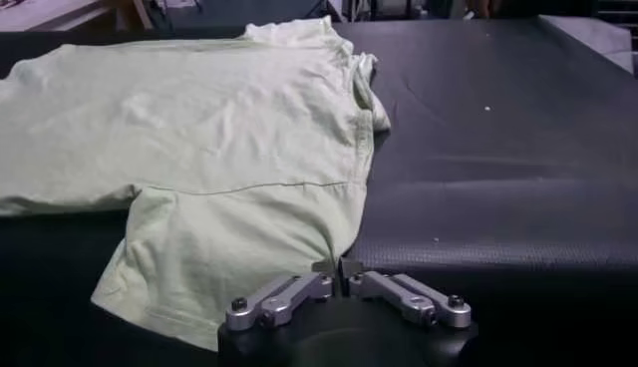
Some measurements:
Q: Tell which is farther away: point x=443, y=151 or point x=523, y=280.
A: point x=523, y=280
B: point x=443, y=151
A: B
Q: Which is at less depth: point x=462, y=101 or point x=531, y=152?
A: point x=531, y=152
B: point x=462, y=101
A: A
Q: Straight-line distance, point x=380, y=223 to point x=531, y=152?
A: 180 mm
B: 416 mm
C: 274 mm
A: A
